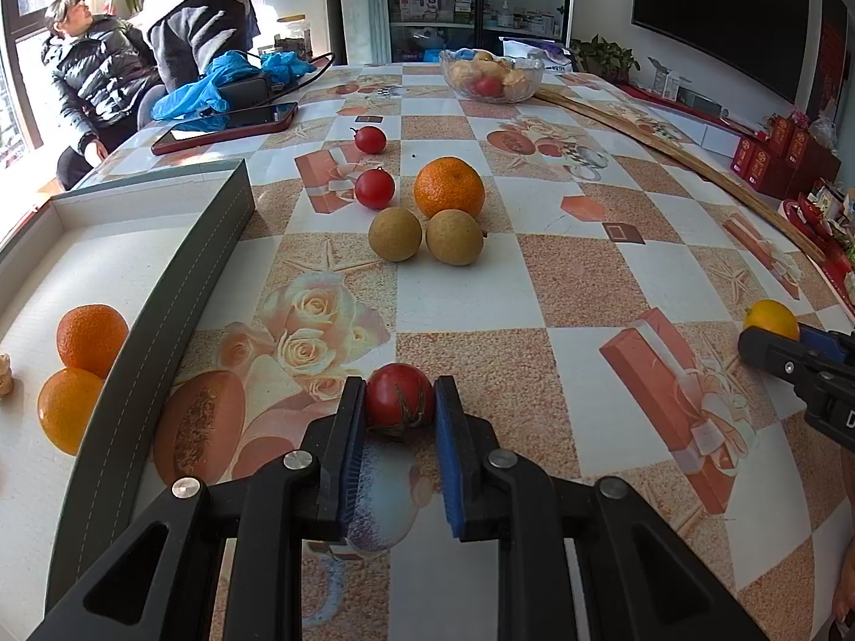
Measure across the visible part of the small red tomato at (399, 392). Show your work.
Actual span ~ 2.2 cm
Endpoints: (399, 363), (399, 434)
Span in the image = 434 - 363 = 71 px
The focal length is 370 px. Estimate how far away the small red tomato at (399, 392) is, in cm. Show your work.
Depth = focal length * actual span / span in the image = 370 * 2.2 / 71 = 11.5 cm
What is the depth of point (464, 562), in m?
0.087
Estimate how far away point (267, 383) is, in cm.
13.1
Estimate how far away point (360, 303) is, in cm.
15.9
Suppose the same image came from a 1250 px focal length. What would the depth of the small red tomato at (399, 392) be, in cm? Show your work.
Depth = focal length * actual span / span in the image = 1250 * 2.2 / 71 = 38.7 cm
